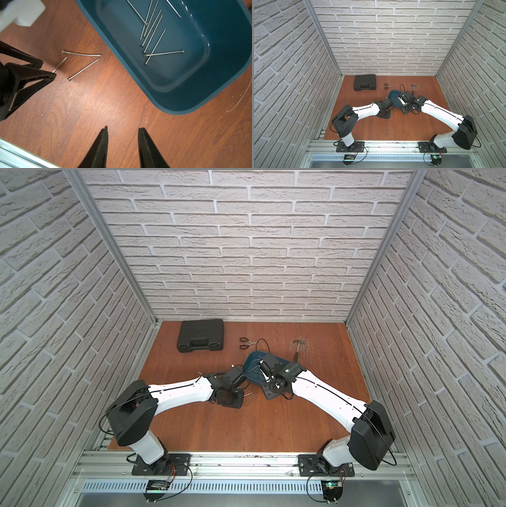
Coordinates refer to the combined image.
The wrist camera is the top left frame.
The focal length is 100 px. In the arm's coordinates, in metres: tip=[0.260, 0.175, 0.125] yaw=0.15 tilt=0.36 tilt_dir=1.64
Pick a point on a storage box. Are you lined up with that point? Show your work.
Storage box: pixel (237, 38)
Spot straight below the gripper: (124, 98)
Offset right in the picture ≈ 0.159 m
Offset up in the picture ≈ 0.097 m
Picture right, in the arm's axes = (cos(yaw), sin(yaw)) = (cos(0.15), sin(0.15)) = (0.989, 0.149)
Picture up, in the arm's axes = (-sin(yaw), cos(yaw)) = (-0.149, 0.989)
Move = offset right * picture right + offset up * picture up = 0.159 * (0.989, 0.149) + 0.097 * (-0.149, 0.989) = (0.143, 0.120) m
New position = tip + move = (0.260, 0.175) + (0.143, 0.120) = (0.403, 0.295) m
Distance to move = sqrt(0.143^2 + 0.120^2) = 0.187 m
Lined up (within 0.02 m)? 0.187 >= 0.02, so no
